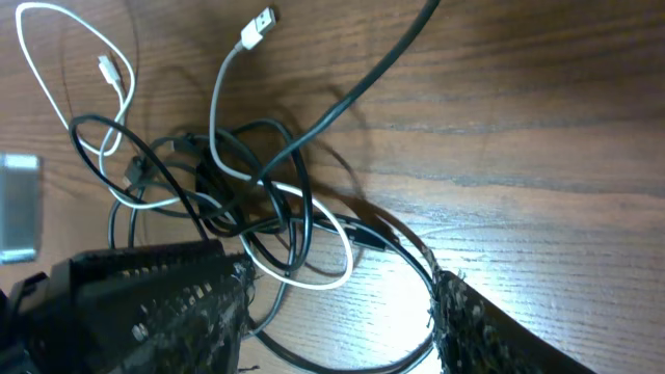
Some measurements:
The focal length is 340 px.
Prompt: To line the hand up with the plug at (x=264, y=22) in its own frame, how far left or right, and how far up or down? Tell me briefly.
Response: It's 0.041 meters left and 0.077 meters up.

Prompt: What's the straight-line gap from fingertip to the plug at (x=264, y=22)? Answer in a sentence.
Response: Distance from the claw tips to the plug at (x=264, y=22) is estimated at 0.177 meters.

